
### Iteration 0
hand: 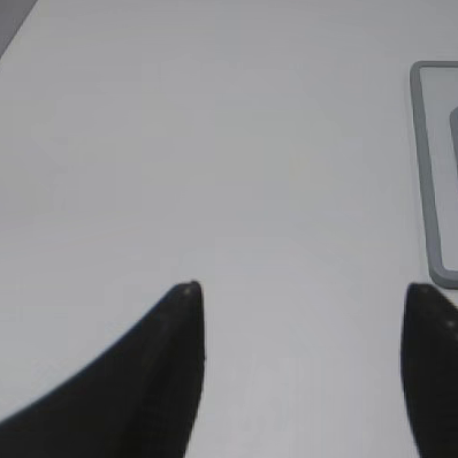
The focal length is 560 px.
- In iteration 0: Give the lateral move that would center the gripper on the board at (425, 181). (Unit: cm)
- Around 10cm to the right.

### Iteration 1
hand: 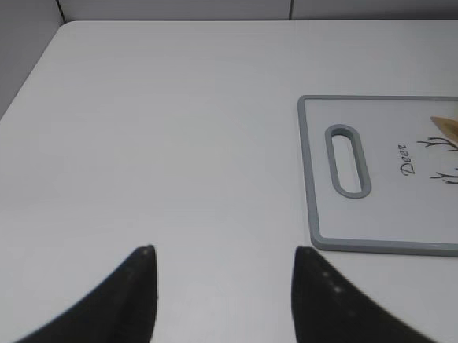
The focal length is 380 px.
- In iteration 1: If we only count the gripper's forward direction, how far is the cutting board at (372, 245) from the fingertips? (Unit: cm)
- Around 22cm to go.
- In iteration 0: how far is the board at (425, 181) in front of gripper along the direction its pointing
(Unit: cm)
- Close to 30cm.
